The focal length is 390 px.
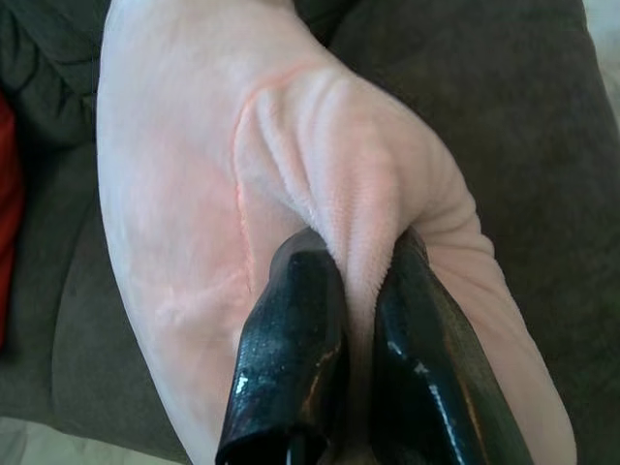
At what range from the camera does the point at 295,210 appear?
85 mm

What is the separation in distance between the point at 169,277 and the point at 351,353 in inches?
3.08

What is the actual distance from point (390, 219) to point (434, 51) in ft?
1.052

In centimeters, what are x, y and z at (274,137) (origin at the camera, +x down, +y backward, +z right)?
(-2.1, -9.2, -0.8)

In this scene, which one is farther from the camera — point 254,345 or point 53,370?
point 53,370

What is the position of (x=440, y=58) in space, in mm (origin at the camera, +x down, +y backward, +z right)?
(-142, -333, 112)

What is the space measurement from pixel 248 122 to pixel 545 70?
0.282 m

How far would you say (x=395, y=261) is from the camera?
0.223 feet

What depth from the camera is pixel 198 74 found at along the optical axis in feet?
0.443

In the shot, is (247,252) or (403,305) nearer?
(403,305)

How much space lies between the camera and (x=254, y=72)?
11.7 cm

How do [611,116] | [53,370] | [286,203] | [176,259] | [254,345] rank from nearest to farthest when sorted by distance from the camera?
[254,345] < [286,203] < [176,259] < [611,116] < [53,370]

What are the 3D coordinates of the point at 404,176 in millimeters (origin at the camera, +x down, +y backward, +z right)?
(-10, -79, 19)

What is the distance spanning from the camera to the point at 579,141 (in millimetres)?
262

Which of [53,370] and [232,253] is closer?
[232,253]

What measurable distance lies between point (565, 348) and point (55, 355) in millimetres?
737

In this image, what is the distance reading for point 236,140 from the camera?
0.333 feet

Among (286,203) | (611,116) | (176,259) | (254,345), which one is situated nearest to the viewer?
(254,345)

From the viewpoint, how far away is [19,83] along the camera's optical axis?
0.720 meters

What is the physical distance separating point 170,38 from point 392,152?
11.9cm

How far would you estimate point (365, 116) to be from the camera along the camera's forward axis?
0.085 metres

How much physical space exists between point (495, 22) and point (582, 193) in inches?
6.34

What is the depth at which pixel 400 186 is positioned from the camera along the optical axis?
77mm
